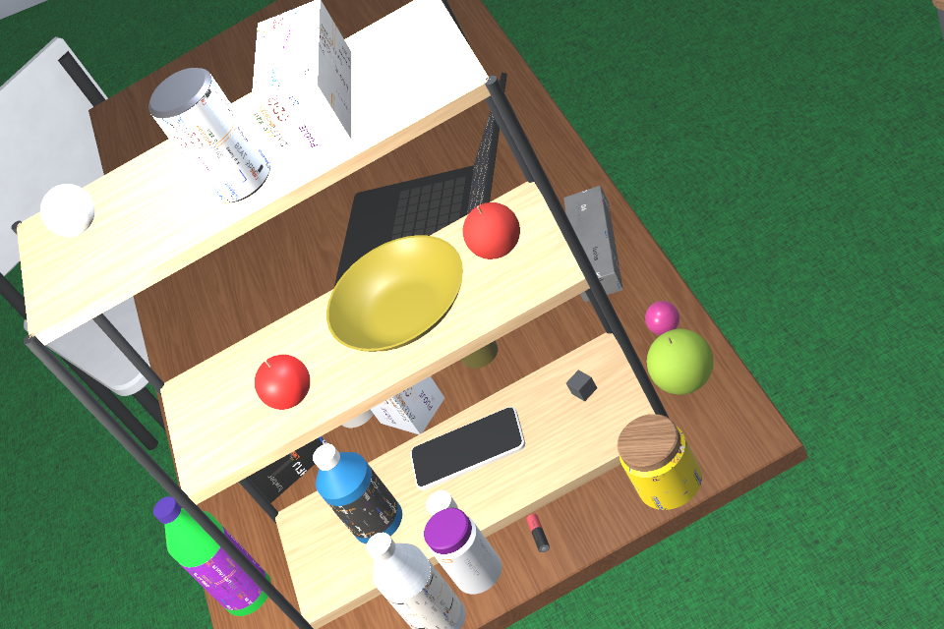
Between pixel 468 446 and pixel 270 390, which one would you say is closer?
pixel 270 390

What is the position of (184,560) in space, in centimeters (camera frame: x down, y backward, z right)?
(29.7, -175.8, -34.7)

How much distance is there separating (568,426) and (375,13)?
1.122m

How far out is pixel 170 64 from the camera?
2826 millimetres

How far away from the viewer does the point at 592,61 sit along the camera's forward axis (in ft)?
11.468

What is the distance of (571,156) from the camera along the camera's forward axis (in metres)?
2.173

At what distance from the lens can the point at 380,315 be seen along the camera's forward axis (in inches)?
64.81

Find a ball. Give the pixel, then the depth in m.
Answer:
[662, 317], 1.841 m

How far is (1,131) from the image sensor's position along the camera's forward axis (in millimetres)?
2753

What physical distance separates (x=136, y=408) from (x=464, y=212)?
1437 millimetres

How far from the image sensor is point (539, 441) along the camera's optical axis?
1.820 metres

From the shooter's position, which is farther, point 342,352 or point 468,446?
point 468,446

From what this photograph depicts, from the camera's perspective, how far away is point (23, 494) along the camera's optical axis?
3.294 meters

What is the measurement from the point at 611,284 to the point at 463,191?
14.01 inches

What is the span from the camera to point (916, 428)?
8.139 ft

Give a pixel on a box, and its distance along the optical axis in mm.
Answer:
[302,82], 1358 mm

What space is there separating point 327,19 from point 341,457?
556 mm

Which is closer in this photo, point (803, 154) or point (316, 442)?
point (316, 442)

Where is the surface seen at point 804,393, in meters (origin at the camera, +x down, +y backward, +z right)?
(0.142, -2.619, 0.599)
